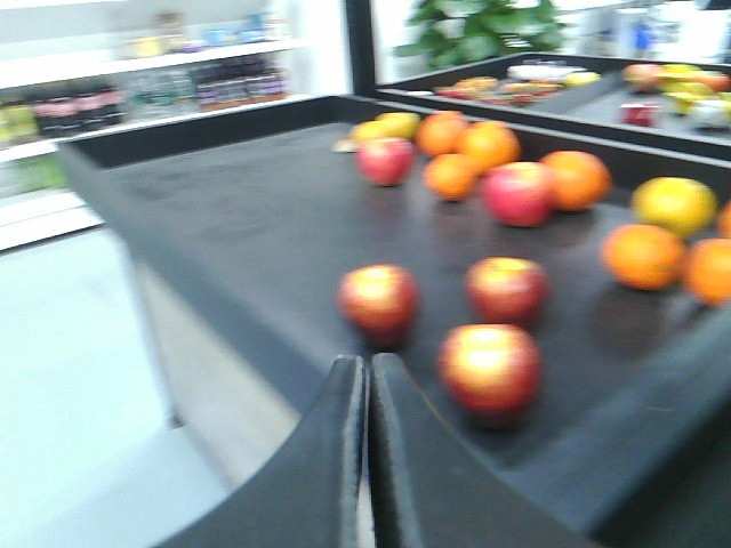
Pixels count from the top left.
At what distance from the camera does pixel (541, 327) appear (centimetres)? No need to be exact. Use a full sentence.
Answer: The camera sees pixel (541, 327) at a depth of 60 cm.
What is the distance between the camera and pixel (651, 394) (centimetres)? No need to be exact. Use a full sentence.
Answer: The distance from the camera to pixel (651, 394) is 40 cm.
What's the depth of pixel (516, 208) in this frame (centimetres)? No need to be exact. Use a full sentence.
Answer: Pixel (516, 208) sits 80 cm from the camera.
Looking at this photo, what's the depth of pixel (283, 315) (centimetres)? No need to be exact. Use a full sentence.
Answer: The depth of pixel (283, 315) is 53 cm.
